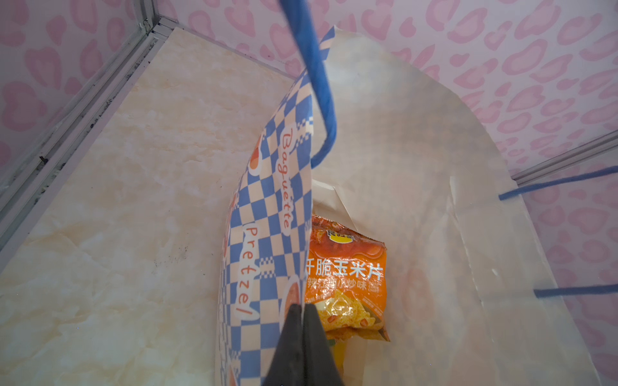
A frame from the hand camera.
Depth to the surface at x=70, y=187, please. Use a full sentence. The range from the camera to the surface at x=70, y=187 is 28.7 cm.
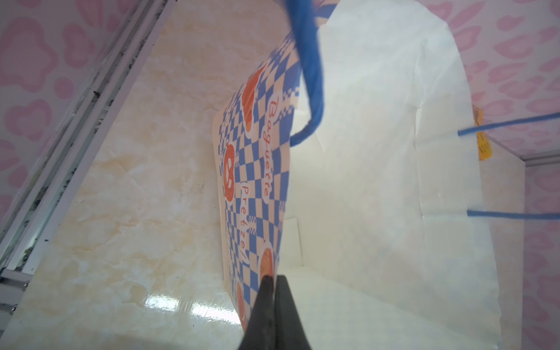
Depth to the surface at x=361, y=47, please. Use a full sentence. The range from the camera to the surface at x=361, y=47 is 15.0 cm.
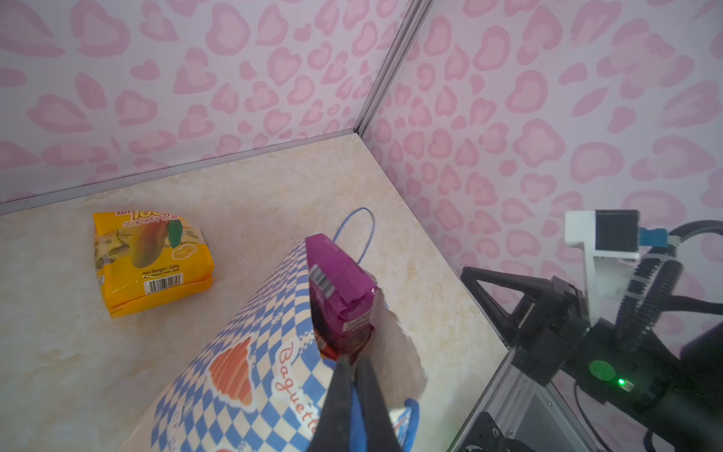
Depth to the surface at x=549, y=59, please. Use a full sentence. The range from the camera to the surface at x=549, y=59 is 45.3 cm.
